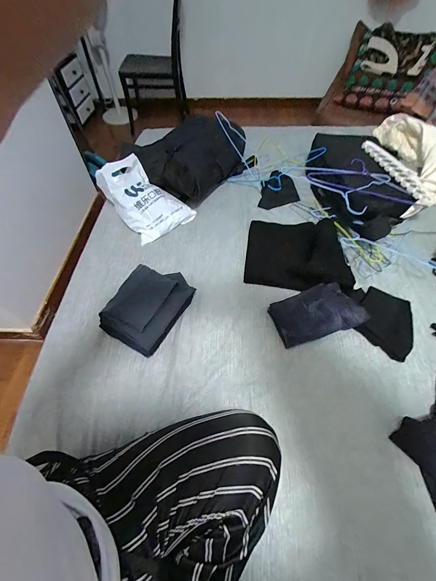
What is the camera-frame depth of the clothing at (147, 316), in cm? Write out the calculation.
Edge pixels: (179, 273), (127, 346)
Physical span across the view ≈ 23.6 cm
Span in pixels = √((179 − 127)² + (346 − 273)²) = 90 px
Focal length ≈ 260 px
Distance from the camera = focal length × physical span / span in pixels = 260 × 23.6 / 90 = 68.2 cm
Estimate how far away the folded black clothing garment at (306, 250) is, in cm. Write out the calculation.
Edge pixels: (243, 279), (354, 277)
Physical span across the view ≈ 34.3 cm
Span in pixels = √((354 − 243)² + (279 − 277)²) = 111 px
Distance from the camera = focal length × physical span / span in pixels = 260 × 34.3 / 111 = 80.3 cm
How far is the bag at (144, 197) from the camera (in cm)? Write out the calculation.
Edge pixels: (113, 161), (169, 232)
Physical span across the view ≈ 31.6 cm
Span in pixels = √((169 − 113)² + (232 − 161)²) = 90 px
Distance from the camera = focal length × physical span / span in pixels = 260 × 31.6 / 90 = 91.3 cm
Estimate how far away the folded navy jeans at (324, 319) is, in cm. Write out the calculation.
Edge pixels: (281, 339), (363, 307)
Physical span across the view ≈ 23.6 cm
Span in pixels = √((363 − 281)² + (339 − 307)²) = 88 px
Distance from the camera = focal length × physical span / span in pixels = 260 × 23.6 / 88 = 69.7 cm
